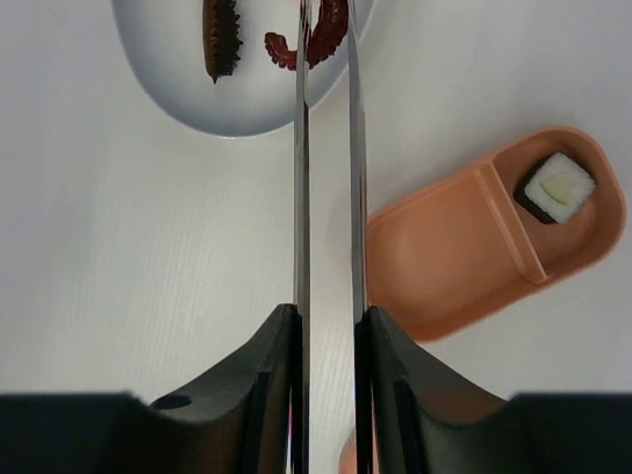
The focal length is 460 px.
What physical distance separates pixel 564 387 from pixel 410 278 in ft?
0.506

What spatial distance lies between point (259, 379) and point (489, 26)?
1.108ft

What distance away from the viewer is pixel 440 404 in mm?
67

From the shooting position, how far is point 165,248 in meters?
0.370

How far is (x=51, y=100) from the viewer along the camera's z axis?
0.368 metres

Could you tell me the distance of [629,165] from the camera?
0.333 metres

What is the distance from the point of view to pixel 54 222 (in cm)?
37.6

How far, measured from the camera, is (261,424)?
0.073 meters

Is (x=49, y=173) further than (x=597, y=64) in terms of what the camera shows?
Yes

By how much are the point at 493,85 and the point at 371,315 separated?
10.66 inches

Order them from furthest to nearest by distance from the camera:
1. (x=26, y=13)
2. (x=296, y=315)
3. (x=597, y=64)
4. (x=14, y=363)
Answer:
1. (x=14, y=363)
2. (x=26, y=13)
3. (x=597, y=64)
4. (x=296, y=315)

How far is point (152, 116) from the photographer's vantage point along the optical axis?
0.362 meters

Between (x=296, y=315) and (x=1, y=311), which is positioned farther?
(x=1, y=311)

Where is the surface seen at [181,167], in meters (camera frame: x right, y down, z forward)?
(-0.105, -0.054, 0.363)

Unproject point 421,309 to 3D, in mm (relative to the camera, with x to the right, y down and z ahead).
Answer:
(83, 57, 353)

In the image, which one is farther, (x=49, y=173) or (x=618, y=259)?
(x=49, y=173)

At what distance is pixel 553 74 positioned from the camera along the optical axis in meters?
0.333

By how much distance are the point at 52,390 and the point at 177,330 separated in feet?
0.407

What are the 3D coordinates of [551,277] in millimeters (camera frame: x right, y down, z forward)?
(167, 28, 313)

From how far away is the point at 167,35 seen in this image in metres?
0.345

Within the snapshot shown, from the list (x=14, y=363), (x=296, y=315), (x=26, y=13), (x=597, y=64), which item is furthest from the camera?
(x=14, y=363)

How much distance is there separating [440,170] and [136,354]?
0.288 meters

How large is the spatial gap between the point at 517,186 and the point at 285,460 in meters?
0.292
